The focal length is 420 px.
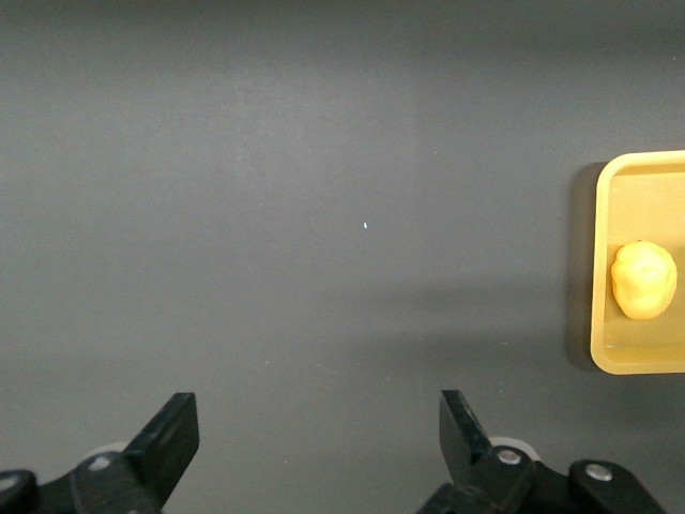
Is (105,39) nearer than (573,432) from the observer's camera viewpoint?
Yes

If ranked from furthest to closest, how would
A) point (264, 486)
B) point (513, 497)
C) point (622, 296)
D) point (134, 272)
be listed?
point (264, 486) → point (134, 272) → point (622, 296) → point (513, 497)

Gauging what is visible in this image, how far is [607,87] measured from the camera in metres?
0.480

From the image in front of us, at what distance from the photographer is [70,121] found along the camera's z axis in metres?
0.507

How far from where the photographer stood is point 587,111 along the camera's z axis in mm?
485

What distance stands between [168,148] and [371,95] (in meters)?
0.256

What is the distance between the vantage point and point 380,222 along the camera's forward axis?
51.3cm

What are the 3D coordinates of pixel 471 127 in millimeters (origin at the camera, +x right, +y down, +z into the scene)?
(150, -159, 492)

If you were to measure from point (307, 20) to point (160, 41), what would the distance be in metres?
0.178

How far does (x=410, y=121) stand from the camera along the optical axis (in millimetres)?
494

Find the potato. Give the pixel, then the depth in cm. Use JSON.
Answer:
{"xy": [642, 278], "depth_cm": 46.0}

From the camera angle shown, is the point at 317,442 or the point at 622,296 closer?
the point at 622,296

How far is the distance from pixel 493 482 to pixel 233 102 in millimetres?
500

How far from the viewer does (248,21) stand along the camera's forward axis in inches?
19.03

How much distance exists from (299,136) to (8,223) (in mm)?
392

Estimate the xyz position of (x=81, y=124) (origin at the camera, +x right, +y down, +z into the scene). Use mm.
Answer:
(-326, -169, 507)

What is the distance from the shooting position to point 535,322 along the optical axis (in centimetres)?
52.5

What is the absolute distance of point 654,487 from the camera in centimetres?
55.2
